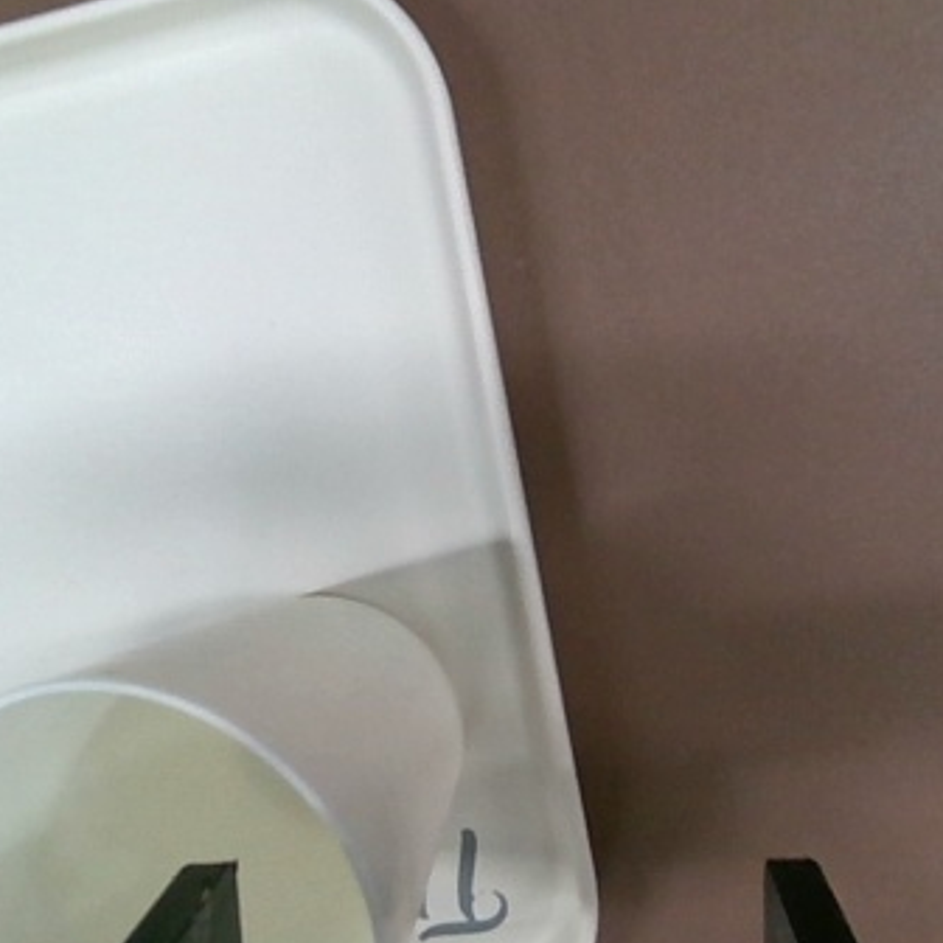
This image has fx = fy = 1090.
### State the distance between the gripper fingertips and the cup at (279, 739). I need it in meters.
0.042 metres

